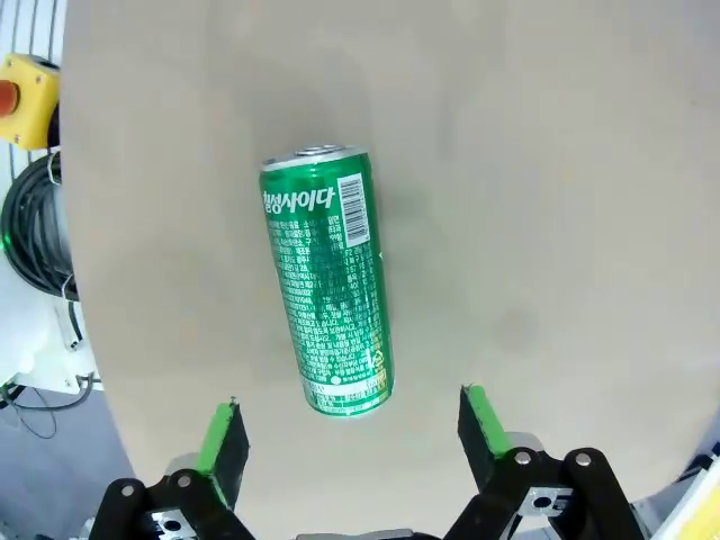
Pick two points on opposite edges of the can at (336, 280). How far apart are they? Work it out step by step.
True size ≈ 4.8 cm
Endpoints: (280, 289), (383, 274)
Size in the image = √((383 − 280)² + (289 − 274)²) = 104 px
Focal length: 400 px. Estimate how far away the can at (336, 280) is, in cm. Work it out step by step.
Depth = focal length × true size / size in the image = 400 × 4.8 / 104 = 18.5 cm
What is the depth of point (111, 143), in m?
0.188
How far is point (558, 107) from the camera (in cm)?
19.6
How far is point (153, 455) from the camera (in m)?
0.267
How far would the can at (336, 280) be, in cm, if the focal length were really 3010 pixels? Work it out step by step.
Depth = focal length × true size / size in the image = 3010 × 4.8 / 104 = 138.9 cm
